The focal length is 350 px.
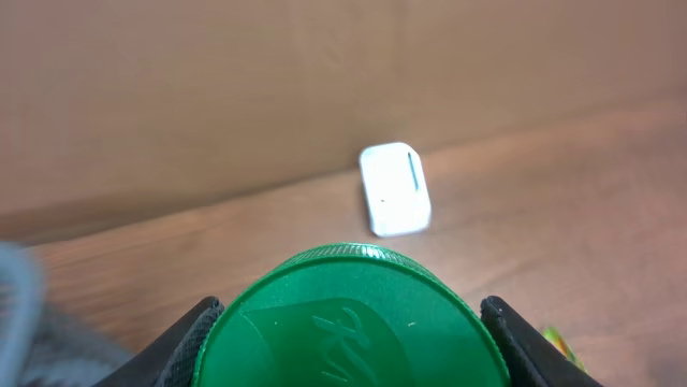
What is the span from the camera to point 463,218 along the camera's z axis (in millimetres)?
586

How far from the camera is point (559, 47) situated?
55.7 centimetres

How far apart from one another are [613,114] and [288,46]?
66.4cm

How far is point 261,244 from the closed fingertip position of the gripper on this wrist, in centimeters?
50.7

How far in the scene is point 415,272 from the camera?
0.235 ft

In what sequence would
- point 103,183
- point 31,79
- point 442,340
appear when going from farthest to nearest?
1. point 103,183
2. point 31,79
3. point 442,340

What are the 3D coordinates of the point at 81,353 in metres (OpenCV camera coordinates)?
(-0.263, 0.158, 0.344)

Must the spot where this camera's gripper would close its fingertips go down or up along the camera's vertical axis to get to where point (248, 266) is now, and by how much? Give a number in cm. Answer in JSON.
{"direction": "down", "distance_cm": 8.1}

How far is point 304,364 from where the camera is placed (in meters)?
0.070

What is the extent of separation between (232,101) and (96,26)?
16.7 cm

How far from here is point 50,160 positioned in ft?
1.602

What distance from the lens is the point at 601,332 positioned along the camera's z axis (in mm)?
476

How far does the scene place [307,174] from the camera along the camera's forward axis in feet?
2.127

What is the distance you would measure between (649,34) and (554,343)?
53.8 centimetres

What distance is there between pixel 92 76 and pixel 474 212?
57.6cm

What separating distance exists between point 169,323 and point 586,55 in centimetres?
80.0

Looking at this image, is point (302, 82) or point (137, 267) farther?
point (137, 267)

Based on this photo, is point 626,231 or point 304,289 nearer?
point 304,289

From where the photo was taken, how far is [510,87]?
1.965ft

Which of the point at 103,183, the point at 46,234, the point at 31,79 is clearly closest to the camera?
the point at 31,79

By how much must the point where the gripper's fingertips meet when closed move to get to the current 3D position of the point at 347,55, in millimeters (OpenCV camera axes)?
(4, -222, 378)

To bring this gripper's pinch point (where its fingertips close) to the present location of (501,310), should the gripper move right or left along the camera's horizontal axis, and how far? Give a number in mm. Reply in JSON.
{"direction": "right", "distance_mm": 38}

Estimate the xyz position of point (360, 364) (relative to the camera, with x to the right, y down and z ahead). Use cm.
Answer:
(0.3, 3.4, 7.0)

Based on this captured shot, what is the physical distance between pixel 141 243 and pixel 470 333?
25.45 inches

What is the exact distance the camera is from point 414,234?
0.575 metres

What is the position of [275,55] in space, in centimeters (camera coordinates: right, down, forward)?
(-8.9, -17.8, 44.7)

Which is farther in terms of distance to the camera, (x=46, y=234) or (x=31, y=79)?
(x=46, y=234)
